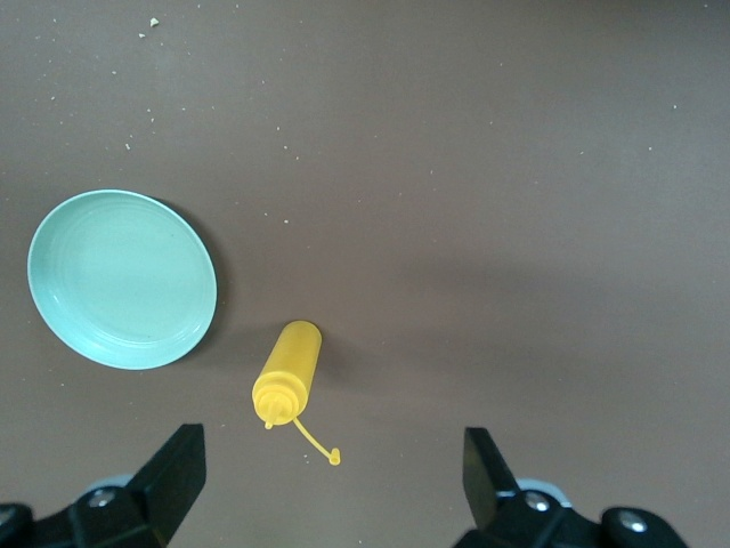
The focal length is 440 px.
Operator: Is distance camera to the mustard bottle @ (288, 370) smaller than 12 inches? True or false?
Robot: false
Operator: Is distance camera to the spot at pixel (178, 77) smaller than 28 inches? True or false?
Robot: true
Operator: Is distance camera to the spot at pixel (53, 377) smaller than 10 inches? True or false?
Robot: false
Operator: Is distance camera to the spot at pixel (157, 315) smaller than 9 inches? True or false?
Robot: false
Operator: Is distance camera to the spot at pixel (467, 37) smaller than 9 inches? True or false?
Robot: false
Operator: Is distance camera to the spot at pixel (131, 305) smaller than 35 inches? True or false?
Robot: true
